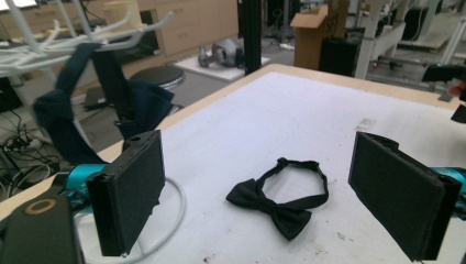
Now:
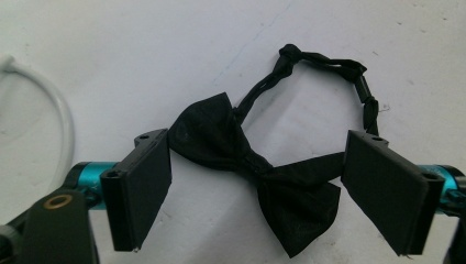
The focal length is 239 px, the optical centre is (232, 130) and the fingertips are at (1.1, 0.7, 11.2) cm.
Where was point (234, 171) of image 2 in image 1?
[259, 209]
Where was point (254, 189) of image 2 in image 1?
[269, 216]
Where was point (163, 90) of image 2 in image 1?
[224, 180]
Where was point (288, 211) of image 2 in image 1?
[286, 221]
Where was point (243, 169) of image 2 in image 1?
[263, 205]
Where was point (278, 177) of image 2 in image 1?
[280, 206]
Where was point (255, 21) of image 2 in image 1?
[265, 150]
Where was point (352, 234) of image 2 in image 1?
[323, 236]
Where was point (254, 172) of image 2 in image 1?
[268, 205]
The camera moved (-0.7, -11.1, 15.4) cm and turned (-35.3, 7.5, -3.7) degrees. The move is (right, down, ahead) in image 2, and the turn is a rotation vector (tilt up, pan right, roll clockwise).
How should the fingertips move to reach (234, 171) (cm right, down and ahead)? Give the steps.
Match in image 1: (259, 209)
Lens distortion: small
With the camera's turn undone = (259, 209) rotated by (35.3, -7.5, 3.7) degrees = (226, 57)
Disparity in y = 57 - 171 = -114 px
Pixels from centre = 57 - 130 = -73 px
Depth = (focal length * move down - pixels from centre * move ahead) / disparity = (239 * (-11.1) - (-73) * 15.4) / (-114) = (-2652.9 - (-1124.2)) / (-114) = -1528.7 / (-114) = 13.4 cm
Right of the camera = (x - centre x) * depth / focal length = (234 - 232) * 13.4 / 239 = 0.1 cm
Down from the camera = (y - centre y) * depth / focal length = (171 - 130) * 13.4 / 239 = 2.3 cm
From the fingertips = (right, down, depth) - fingertips = (0.1, 2.3, 13.4) - (1.1, 0.7, 11.2) = (-1.0, 1.6, 2.2) cm
Between the fingers? no
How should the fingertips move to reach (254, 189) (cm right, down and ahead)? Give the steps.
Match in image 1: (269, 216)
Lens distortion: small
With the camera's turn undone = (269, 216) rotated by (35.3, -7.5, 3.7) degrees = (235, 65)
Disparity in y = 65 - 189 = -124 px
Pixels from centre = 65 - 130 = -65 px
Depth = (focal length * move down - pixels from centre * move ahead) / disparity = (239 * (-11.1) - (-65) * 15.4) / (-124) = (-2652.9 - (-1001)) / (-124) = -1651.9 / (-124) = 13.3 cm
Right of the camera = (x - centre x) * depth / focal length = (254 - 232) * 13.3 / 239 = 1.2 cm
Down from the camera = (y - centre y) * depth / focal length = (189 - 130) * 13.3 / 239 = 3.3 cm
From the fingertips = (right, down, depth) - fingertips = (1.2, 3.3, 13.3) - (1.1, 0.7, 11.2) = (0.1, 2.6, 2.1) cm
Between the fingers? no
